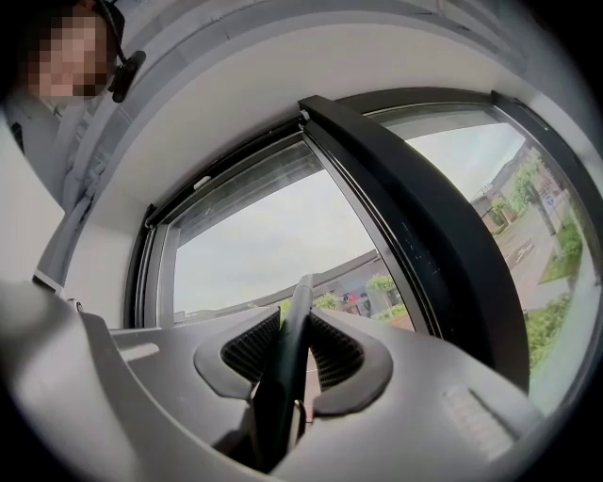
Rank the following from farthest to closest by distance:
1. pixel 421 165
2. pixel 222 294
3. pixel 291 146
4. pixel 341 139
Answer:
pixel 291 146 → pixel 222 294 → pixel 341 139 → pixel 421 165

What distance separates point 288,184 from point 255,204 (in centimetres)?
12.2

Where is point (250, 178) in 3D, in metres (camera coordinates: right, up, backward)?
(-0.182, 0.219, -0.486)

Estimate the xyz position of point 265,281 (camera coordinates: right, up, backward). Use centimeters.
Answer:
(-8.5, -10.9, -33.8)

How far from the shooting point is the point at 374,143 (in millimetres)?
209

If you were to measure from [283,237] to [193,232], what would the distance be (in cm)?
41.6

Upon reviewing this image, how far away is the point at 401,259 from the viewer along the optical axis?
171 mm

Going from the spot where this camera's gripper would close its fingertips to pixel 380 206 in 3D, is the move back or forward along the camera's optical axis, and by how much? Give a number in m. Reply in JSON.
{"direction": "forward", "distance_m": 0.088}

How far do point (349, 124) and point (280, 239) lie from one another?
31.5cm

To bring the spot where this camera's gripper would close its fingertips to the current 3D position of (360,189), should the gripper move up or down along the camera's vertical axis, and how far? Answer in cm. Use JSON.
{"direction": "up", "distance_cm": 13.3}

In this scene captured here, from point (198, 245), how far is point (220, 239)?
12.1cm

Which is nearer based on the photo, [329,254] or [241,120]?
[329,254]

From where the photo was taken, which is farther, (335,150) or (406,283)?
(335,150)

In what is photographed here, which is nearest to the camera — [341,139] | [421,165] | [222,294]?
[421,165]

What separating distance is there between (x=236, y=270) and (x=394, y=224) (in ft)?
1.275

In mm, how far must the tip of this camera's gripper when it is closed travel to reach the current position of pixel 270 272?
245

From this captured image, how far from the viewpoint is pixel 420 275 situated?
0.145m

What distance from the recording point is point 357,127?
0.239 meters

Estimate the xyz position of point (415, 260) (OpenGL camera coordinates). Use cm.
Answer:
(14.9, -2.9, -15.3)

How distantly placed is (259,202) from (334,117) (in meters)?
0.317

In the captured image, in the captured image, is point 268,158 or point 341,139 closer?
point 341,139

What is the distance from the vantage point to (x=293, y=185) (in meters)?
0.406

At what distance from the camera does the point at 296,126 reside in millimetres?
381

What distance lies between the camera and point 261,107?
1.292 ft

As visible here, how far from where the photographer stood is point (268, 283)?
334 mm

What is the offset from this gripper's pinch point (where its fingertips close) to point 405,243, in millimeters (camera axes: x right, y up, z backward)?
(149, 46, -58)

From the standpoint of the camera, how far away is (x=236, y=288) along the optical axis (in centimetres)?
36.1
